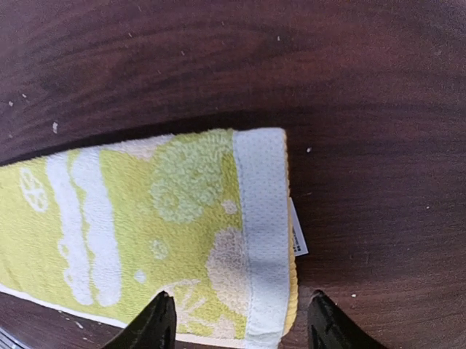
To centre the lemon towel at x=109, y=225 in the photo, should the lemon towel at x=109, y=225 be slid right or left, as seen from the camera? Return JSON. Answer: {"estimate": "right"}
Would the lemon towel at x=109, y=225 sit on the left once the photo is rotated through 180 degrees? Return JSON. Answer: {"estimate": "no"}
